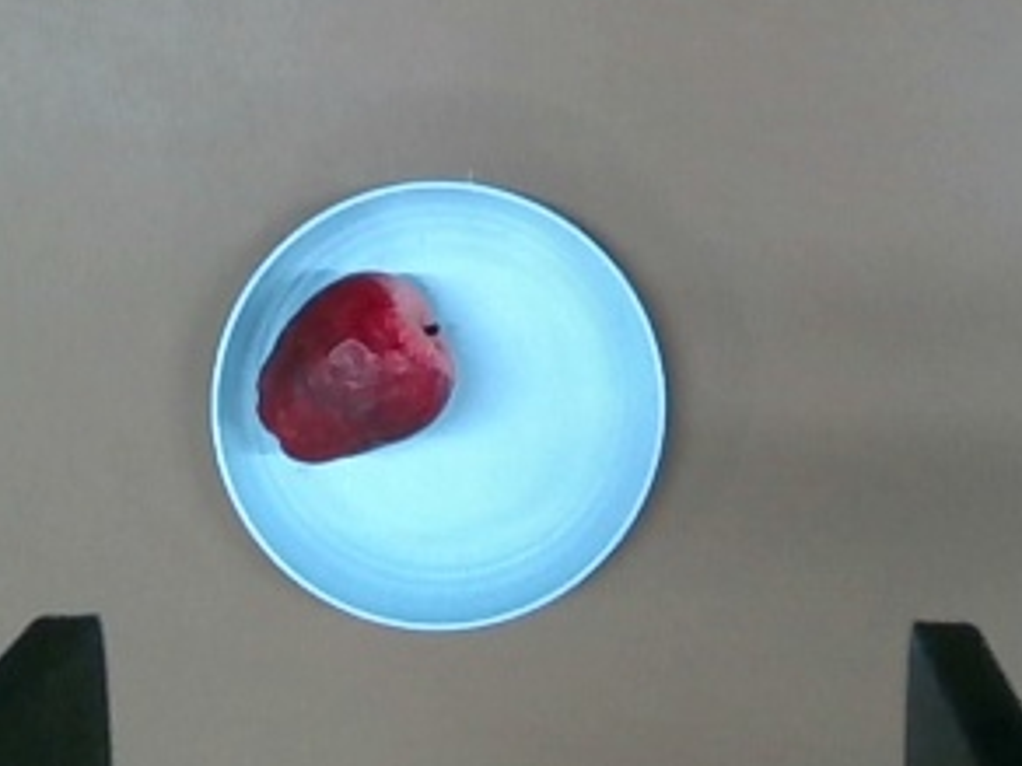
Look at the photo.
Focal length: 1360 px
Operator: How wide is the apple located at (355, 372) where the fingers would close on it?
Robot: 79 millimeters
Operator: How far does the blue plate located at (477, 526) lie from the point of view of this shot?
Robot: 610 millimeters
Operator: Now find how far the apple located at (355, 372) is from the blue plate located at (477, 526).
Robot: 112 millimeters
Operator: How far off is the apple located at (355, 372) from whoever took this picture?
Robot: 543 millimeters
